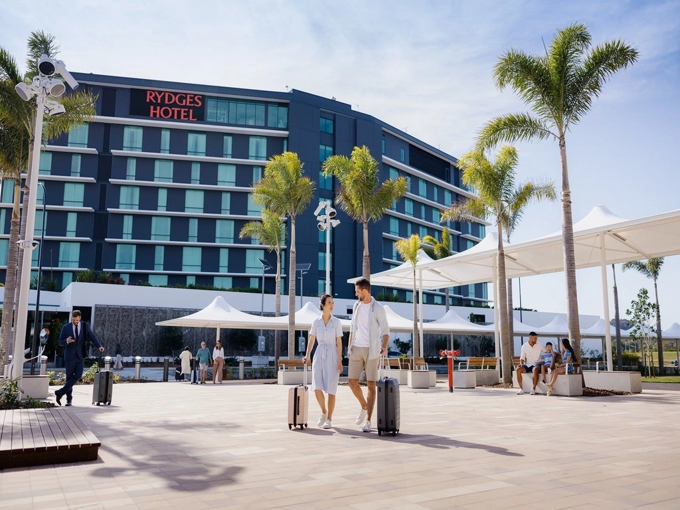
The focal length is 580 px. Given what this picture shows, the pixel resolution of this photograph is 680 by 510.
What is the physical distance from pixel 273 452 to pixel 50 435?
220 cm

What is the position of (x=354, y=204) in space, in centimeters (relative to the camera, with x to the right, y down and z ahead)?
(54, -194, 2191)

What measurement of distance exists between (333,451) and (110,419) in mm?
4519

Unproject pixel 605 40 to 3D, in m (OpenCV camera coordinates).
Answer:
(6.89, -5.56, 14.89)

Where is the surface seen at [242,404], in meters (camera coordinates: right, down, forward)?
(-1.90, 2.92, 11.21)

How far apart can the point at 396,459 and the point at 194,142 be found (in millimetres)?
52007

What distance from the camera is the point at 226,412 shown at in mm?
9664

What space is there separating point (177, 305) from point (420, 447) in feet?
118

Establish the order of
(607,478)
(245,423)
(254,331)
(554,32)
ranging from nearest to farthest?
1. (607,478)
2. (245,423)
3. (554,32)
4. (254,331)

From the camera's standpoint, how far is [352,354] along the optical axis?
284 inches

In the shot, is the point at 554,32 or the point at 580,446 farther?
the point at 554,32

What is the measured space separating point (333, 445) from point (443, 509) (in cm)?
257

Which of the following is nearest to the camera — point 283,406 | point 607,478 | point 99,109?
point 607,478

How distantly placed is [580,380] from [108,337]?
105 feet

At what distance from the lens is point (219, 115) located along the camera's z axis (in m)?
53.9

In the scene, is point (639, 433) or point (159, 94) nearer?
point (639, 433)

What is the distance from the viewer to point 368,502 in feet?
12.4

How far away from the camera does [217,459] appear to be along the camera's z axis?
531 cm

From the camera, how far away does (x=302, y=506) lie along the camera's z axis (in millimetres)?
3703

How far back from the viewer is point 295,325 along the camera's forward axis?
77.8 ft

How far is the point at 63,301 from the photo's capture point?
38719 millimetres

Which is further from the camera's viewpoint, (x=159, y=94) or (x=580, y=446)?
(x=159, y=94)

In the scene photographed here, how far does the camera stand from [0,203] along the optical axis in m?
49.1
